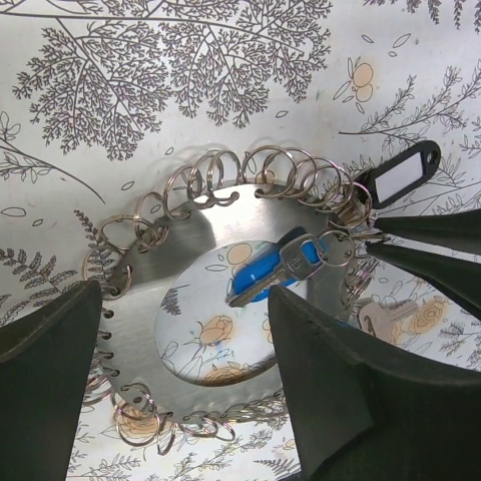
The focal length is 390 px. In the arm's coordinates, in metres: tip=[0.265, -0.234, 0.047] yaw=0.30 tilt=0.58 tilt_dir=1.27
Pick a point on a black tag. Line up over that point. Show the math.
Black tag: at (409, 169)
Where the gripper would land: (160, 259)
Error right in the picture ≈ 0.129 m
Error up in the picture ≈ 0.033 m
Picture right, in the arm's axes = (cos(yaw), sin(yaw)) = (cos(0.30), sin(0.30)) = (0.955, 0.296)
Picture up, in the arm's axes = (-sin(yaw), cos(yaw)) = (-0.296, 0.955)
Move = error right · picture right + error up · picture up = 0.129 · (0.955, 0.296) + 0.033 · (-0.296, 0.955) = (0.113, 0.070) m
Goal = tip + move = (0.265, -0.234) + (0.113, 0.070) = (0.378, -0.164) m
Length of the move = √(0.113² + 0.070²) = 0.133 m
Lined up before moving (within 0.02 m)? 0.133 ≥ 0.02, so no
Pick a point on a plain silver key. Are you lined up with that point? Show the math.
Plain silver key: at (293, 266)
Where the gripper would land: (160, 259)
Error right in the picture ≈ 0.063 m
Error up in the picture ≈ -0.008 m
Picture right, in the arm's axes = (cos(yaw), sin(yaw)) = (cos(0.30), sin(0.30)) = (0.955, 0.296)
Picture up, in the arm's axes = (-sin(yaw), cos(yaw)) = (-0.296, 0.955)
Move = error right · picture right + error up · picture up = 0.063 · (0.955, 0.296) + (-0.008) · (-0.296, 0.955) = (0.063, 0.011) m
Goal = tip + move = (0.265, -0.234) + (0.063, 0.011) = (0.328, -0.223) m
Length of the move = √(0.063² + 0.011²) = 0.064 m
Lined up (within 0.02 m)? 0.064 ≥ 0.02, so no
